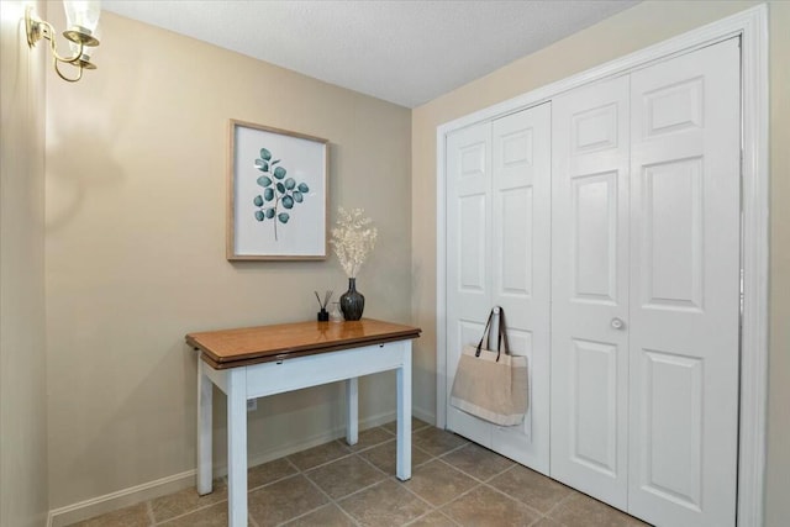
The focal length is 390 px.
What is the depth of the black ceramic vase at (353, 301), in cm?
238.1
